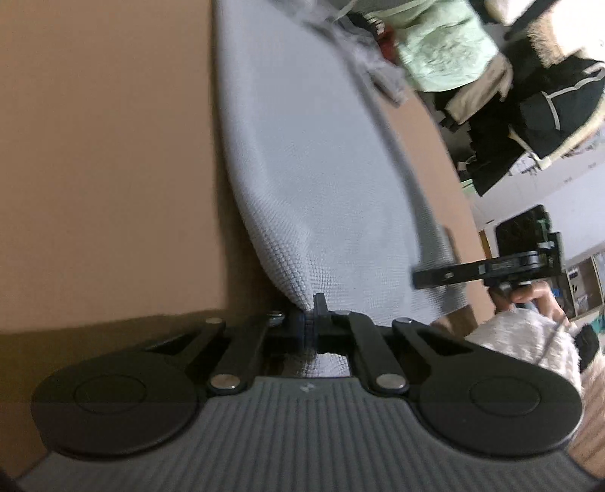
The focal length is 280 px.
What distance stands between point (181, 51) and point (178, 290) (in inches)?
6.86

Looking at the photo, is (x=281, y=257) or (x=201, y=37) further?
(x=201, y=37)

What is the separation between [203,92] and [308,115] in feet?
0.306

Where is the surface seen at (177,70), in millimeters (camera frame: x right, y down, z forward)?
(-85, -118, 147)

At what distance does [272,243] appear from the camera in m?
0.129

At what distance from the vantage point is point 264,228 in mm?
131

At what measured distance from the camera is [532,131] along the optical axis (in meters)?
0.911

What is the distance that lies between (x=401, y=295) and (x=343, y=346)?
128mm

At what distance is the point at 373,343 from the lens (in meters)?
0.081

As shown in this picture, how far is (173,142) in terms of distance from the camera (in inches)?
5.05

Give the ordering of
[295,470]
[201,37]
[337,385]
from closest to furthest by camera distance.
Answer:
[295,470], [337,385], [201,37]

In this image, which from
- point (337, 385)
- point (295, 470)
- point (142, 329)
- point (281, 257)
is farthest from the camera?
point (281, 257)

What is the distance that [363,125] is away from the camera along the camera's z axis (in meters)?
0.283

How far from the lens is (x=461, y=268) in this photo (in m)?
0.223

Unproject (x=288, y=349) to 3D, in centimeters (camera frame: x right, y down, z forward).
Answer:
(-0.6, 3.7, 9.9)

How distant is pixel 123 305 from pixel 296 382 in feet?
0.235

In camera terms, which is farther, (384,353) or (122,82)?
(122,82)

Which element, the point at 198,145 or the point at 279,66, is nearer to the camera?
the point at 198,145

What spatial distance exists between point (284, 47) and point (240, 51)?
0.078m

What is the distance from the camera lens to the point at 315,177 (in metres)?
0.196

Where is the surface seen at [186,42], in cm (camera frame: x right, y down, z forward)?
(-9.3, -16.0, 16.4)

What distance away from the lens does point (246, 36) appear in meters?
0.202

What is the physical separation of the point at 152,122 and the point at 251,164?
0.060 m
